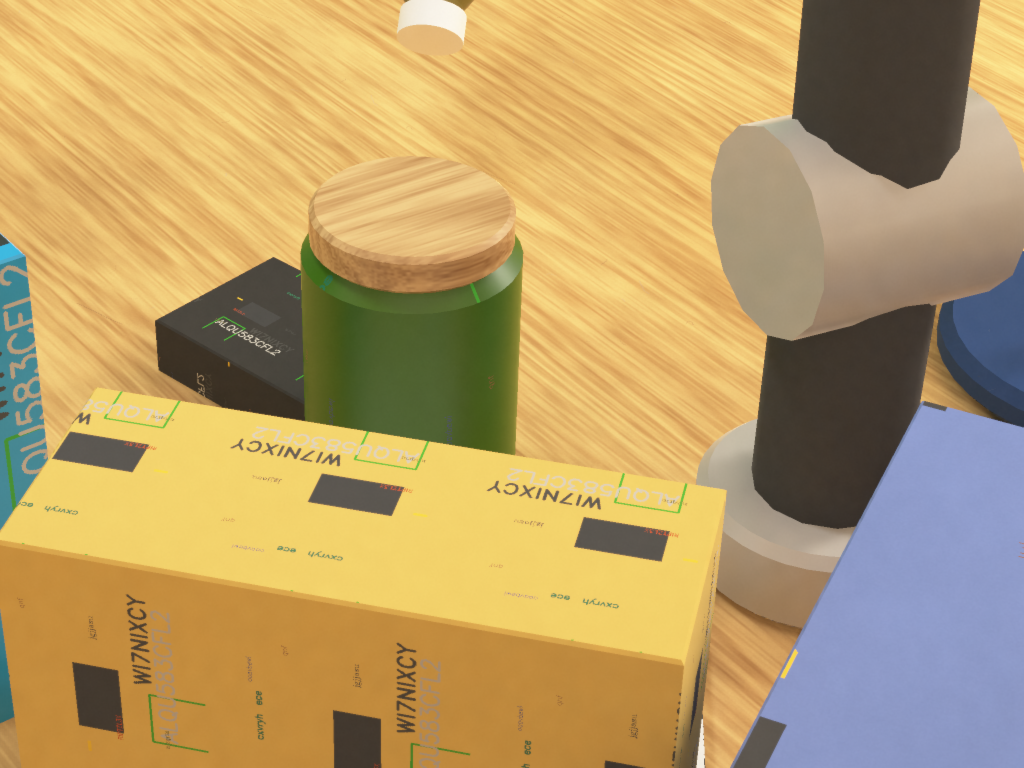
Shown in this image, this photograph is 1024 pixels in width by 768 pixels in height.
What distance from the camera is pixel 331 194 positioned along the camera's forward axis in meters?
0.790

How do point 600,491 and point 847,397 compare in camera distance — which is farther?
point 847,397

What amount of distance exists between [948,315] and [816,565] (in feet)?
0.670

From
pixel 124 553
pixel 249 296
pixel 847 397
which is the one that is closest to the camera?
pixel 124 553

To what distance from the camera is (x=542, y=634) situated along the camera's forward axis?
0.459 metres

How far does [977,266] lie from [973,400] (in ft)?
0.639

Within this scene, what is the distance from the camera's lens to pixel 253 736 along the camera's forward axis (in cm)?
49.4

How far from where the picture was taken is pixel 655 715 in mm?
463

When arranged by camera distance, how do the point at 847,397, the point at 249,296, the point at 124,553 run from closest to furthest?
the point at 124,553 → the point at 847,397 → the point at 249,296

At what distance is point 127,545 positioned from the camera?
1.569 feet

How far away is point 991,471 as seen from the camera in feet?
1.755

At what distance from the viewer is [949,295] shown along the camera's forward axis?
2.465 feet

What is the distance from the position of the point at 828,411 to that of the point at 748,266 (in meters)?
0.059

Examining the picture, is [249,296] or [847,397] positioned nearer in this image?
[847,397]

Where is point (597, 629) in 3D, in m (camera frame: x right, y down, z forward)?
(0.018, 0.051, 0.461)

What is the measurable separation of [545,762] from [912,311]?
0.318 m

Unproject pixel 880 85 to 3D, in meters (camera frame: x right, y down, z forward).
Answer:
(0.115, -0.094, 0.697)

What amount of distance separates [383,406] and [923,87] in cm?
22.1

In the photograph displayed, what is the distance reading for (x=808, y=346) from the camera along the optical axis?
75.9 cm

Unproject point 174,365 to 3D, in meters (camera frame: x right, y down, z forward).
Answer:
(-0.139, -0.008, 0.913)

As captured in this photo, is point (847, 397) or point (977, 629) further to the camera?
point (847, 397)

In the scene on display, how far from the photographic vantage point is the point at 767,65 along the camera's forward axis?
116.9cm

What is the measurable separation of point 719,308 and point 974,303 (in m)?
0.110
